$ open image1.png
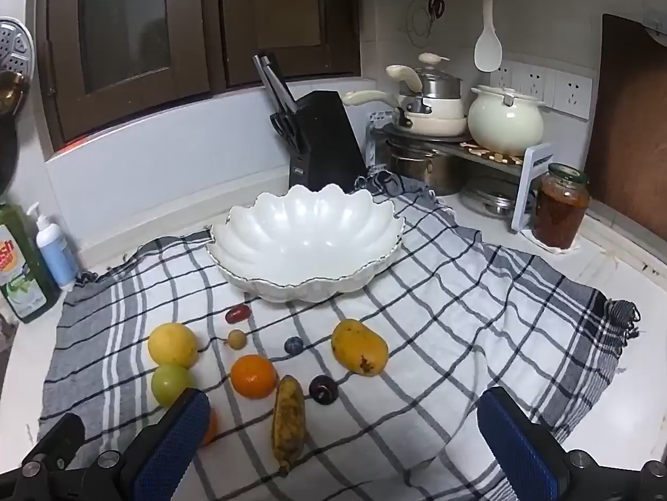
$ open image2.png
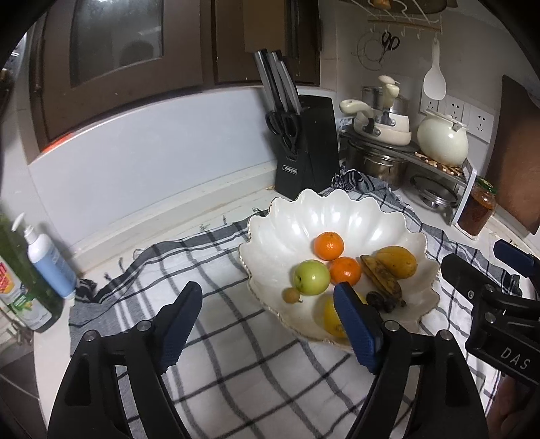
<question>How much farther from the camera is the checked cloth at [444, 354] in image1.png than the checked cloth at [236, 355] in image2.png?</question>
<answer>13.2 cm</answer>
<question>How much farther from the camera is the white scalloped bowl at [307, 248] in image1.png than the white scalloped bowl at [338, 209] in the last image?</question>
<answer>15.8 cm</answer>
